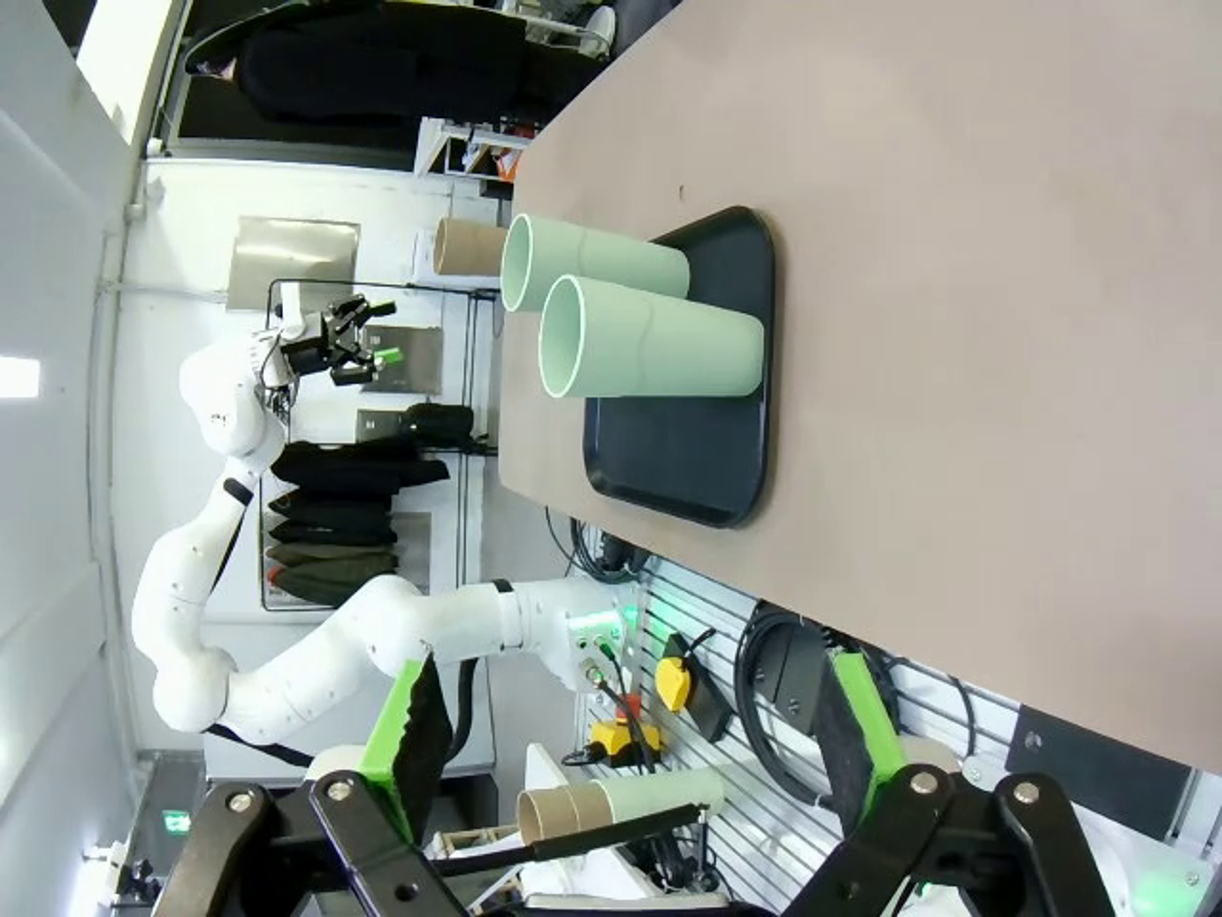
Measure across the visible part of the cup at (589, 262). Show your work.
Actual span ≈ 17.1 cm
Opposite edges: (501, 262), (686, 262)
Span in the image = 686 - 501 = 185 px
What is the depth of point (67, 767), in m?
2.449
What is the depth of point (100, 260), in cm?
295.7
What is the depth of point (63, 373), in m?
2.680
